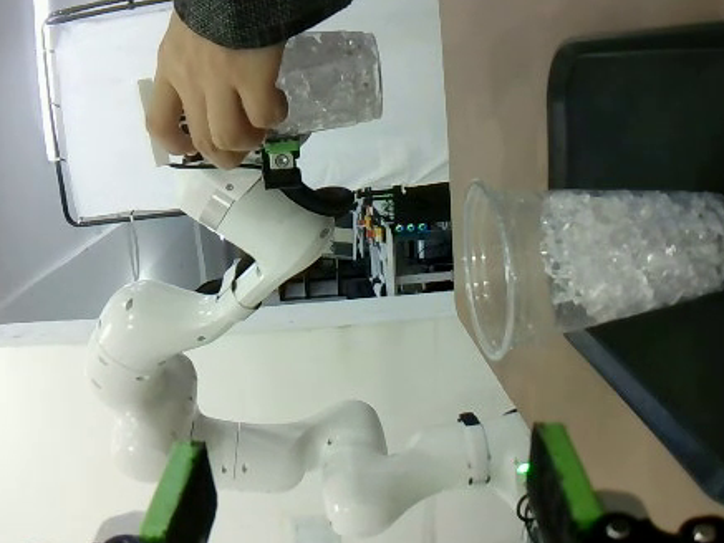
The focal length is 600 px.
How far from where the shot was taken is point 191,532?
12.2 centimetres

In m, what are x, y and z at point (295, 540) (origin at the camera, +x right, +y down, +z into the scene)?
(-0.159, 0.684, 1.426)

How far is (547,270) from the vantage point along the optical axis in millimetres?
284

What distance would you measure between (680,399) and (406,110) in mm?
1626

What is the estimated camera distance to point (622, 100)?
447mm

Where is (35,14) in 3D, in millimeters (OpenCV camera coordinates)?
(-1401, -1126, 2192)

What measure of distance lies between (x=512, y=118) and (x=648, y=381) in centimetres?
43.4

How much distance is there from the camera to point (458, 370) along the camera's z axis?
1.417 meters

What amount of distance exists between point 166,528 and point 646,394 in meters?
0.438

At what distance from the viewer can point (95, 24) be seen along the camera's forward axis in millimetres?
1765

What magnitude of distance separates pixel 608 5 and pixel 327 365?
3.541ft

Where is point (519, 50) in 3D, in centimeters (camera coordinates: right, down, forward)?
(20.5, -28.1, 72.3)

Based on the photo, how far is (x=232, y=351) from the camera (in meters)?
1.368

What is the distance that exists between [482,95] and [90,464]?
1.331 m

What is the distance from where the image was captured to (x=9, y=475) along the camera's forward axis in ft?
4.709

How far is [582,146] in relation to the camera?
1.789 ft

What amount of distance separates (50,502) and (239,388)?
2.278ft

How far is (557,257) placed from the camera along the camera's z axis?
28.1cm
